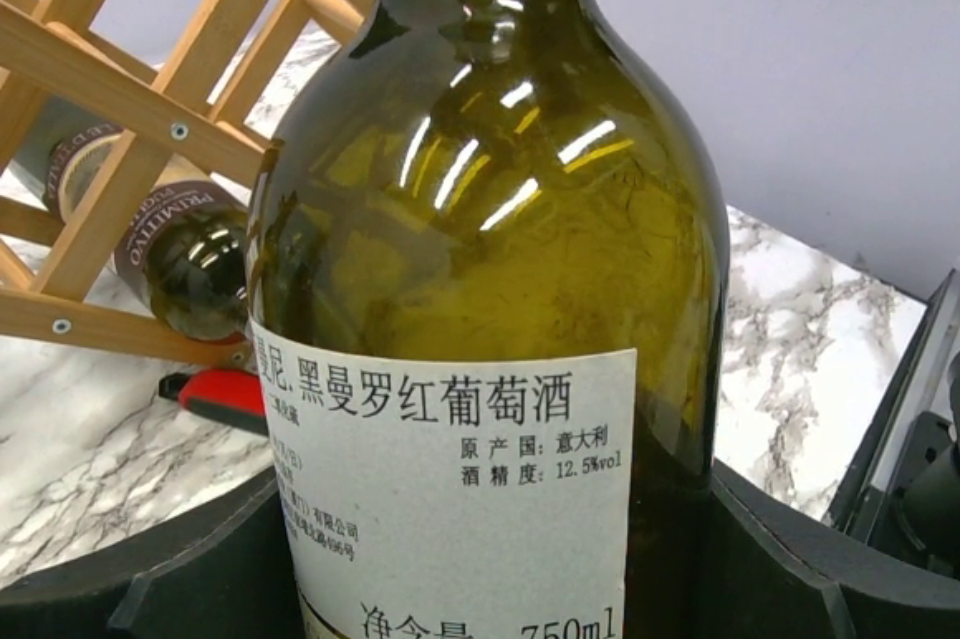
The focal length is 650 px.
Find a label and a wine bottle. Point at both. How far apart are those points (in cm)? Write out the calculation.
Label: at (454, 494), depth ≈ 7.9 cm
Wine bottle: at (487, 245), depth ≈ 7.2 cm
Offset across the image ≈ 2.9 cm
Depth offset = 7.9 − 7.2 = 0.7 cm
Straight-line distance = √(offset across the image² + depth offset²) = √(2.9² + 0.7²) = 3.0 cm
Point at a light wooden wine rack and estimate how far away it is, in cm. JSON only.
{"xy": [53, 55], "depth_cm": 23.4}
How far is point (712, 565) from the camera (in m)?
0.112
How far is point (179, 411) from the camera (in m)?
0.374
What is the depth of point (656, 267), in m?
0.079
